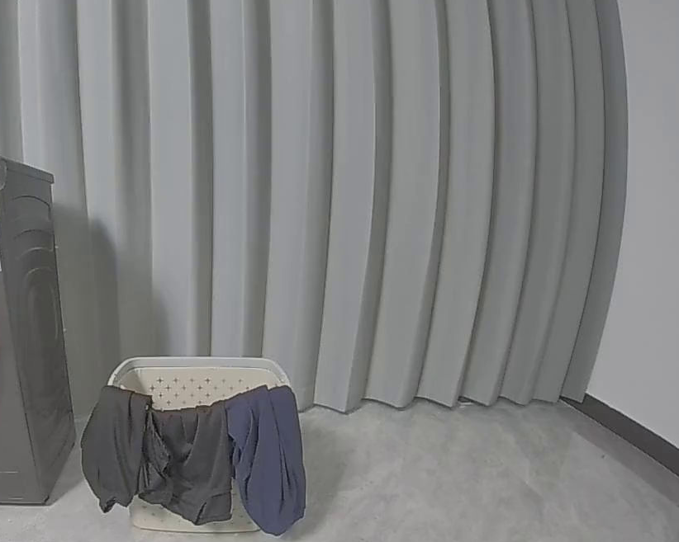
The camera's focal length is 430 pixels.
Guess how far point x=136, y=97 is from the lens.
Approx. 1.28 m
As seen in the photo, which lies farther from the camera: point x=382, y=209 or point x=85, y=524?
Point x=382, y=209
For point x=203, y=49 and point x=477, y=87, which is farther from the camera?
Point x=477, y=87
How far is point x=27, y=505 from where the picture was taken?
Approx. 0.74 m
please estimate depth for point x=497, y=110
Approx. 1.73 m
